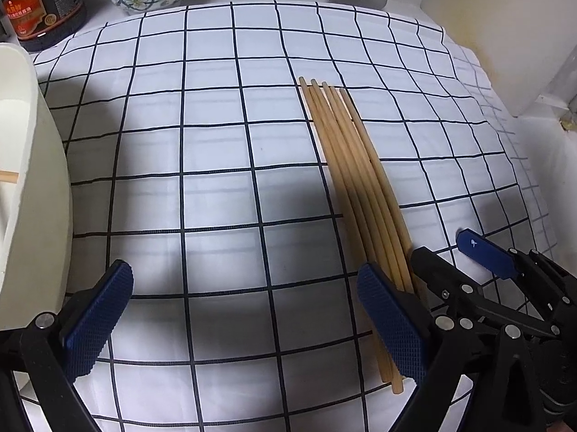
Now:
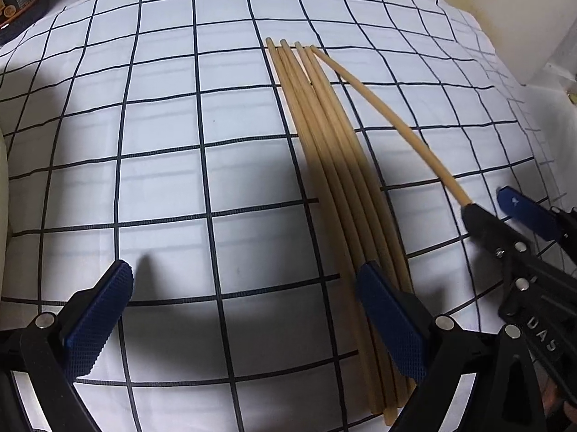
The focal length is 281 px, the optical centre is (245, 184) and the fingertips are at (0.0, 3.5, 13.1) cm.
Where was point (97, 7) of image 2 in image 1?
[143, 29]
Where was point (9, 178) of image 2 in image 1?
[71, 184]
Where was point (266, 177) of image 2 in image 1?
[303, 196]
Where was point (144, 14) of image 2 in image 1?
[189, 42]
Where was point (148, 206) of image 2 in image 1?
[210, 216]
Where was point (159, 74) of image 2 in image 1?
[209, 102]
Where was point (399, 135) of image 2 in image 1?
[404, 165]
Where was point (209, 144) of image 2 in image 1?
[258, 168]
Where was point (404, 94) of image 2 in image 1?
[409, 130]
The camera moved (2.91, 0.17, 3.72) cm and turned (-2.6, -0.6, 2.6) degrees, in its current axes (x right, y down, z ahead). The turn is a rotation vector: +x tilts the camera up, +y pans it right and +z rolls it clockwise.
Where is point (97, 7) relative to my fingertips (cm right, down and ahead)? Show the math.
Match in image 1: (143, 29)
Lens distortion: too large to triangulate
Estimated depth ≈ 19.4 cm
Right of the camera ≈ -13.7 cm
Down from the camera ≈ -16.4 cm
Offset = (right, down, depth) − fingertips = (-13.7, -16.4, 19.4) − (0.0, 3.5, 13.1) = (-13.7, -19.9, 6.3) cm
Is that point where the fingertips would close? no
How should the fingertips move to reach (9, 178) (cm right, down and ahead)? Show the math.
Match in image 1: (71, 184)
Lens distortion: too large to triangulate
Estimated depth ≈ 13.4 cm
Right of the camera ≈ -15.3 cm
Down from the camera ≈ -0.4 cm
Offset = (right, down, depth) − fingertips = (-15.3, -0.4, 13.4) − (0.0, 3.5, 13.1) = (-15.3, -3.9, 0.3) cm
Is that point where the fingertips would close? no
